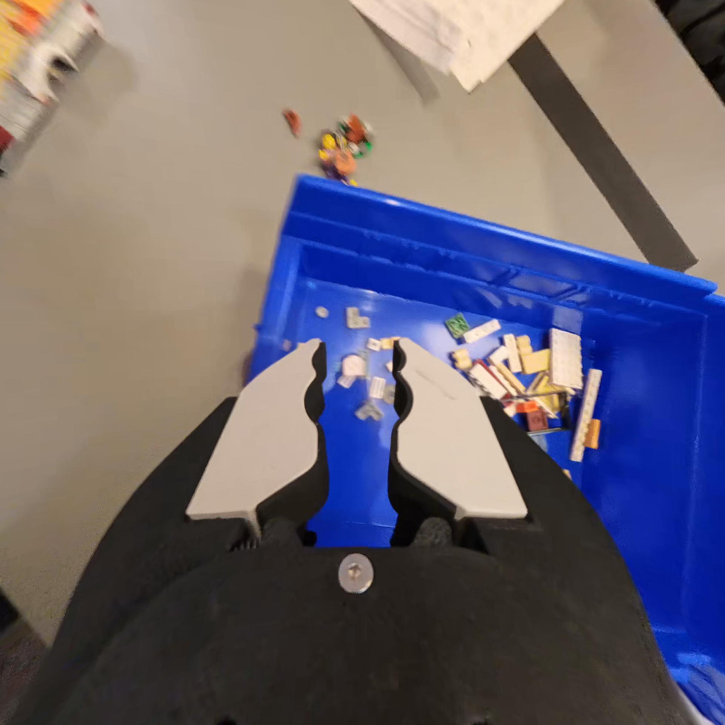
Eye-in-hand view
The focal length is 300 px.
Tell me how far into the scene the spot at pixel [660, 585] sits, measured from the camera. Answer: Somewhere near 19.4 centimetres.
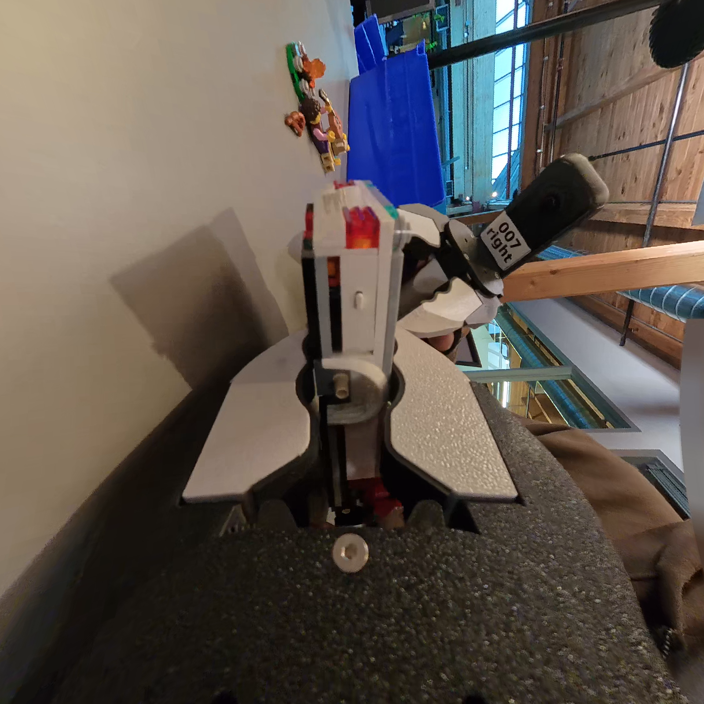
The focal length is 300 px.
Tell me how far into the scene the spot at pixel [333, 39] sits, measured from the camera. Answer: Somewhere near 33.3 centimetres.
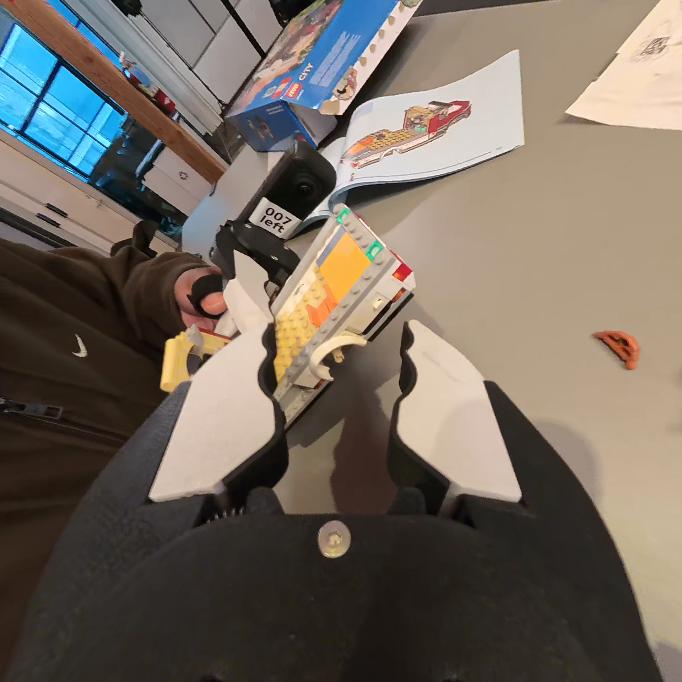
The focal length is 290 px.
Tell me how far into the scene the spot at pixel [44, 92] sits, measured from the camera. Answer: Somewhere near 356.0 centimetres.
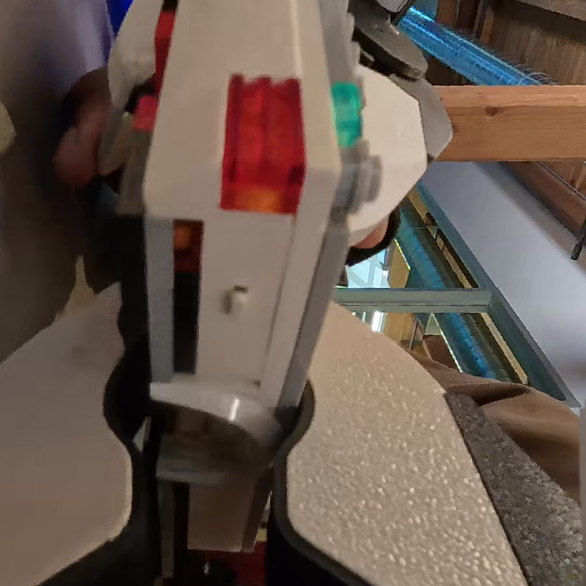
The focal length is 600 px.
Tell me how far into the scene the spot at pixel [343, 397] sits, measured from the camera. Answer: Somewhere near 9.4 centimetres.
